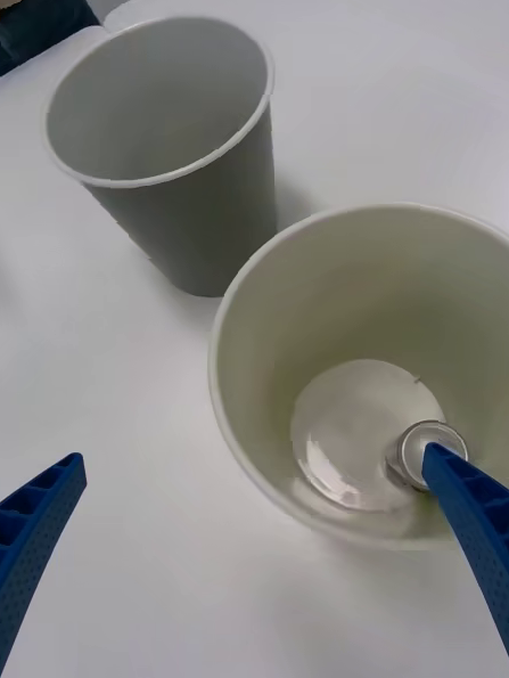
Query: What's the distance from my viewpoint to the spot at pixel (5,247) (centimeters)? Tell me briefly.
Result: Approximately 63.4 centimeters.
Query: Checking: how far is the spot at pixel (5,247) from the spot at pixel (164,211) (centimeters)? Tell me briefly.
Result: Somewhere around 38.2 centimeters.
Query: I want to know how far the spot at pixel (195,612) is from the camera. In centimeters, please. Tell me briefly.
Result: Roughly 41.4 centimeters from the viewpoint.
